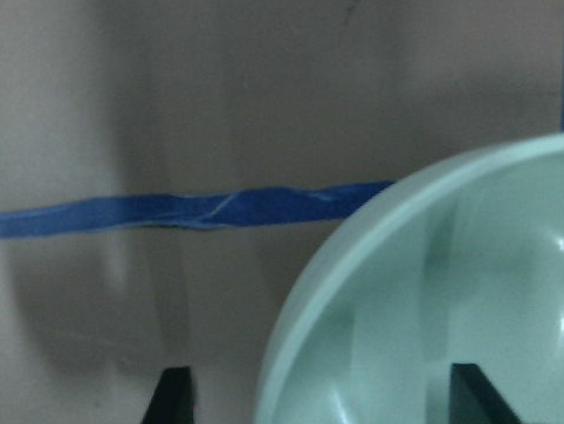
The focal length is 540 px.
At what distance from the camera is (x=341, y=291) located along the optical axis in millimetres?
149

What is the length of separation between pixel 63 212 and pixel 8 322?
3.4 centimetres

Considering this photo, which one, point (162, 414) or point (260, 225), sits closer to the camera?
point (162, 414)

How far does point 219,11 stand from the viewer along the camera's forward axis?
0.453ft

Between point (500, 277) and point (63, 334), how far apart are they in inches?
4.89

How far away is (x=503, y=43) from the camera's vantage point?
0.154 m

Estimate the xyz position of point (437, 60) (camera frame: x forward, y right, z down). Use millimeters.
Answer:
(152, 44, -43)

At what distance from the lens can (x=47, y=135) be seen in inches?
5.40

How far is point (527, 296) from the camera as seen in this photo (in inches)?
6.29

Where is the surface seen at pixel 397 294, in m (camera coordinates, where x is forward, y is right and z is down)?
(0.154, 0.032, 0.023)

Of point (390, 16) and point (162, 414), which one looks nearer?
point (162, 414)

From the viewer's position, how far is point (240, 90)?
5.65 inches

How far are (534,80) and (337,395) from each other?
10.6cm

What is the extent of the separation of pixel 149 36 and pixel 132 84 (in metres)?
0.013

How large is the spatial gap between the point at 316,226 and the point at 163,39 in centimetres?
6.5

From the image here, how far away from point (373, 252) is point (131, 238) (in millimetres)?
66

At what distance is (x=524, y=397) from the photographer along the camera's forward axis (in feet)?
0.539

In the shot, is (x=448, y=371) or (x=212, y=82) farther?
(x=448, y=371)

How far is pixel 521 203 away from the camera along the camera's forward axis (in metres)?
0.146

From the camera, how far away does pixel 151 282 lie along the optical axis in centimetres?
15.0

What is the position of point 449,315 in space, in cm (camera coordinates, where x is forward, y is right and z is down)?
(15.9, 4.9, 3.0)
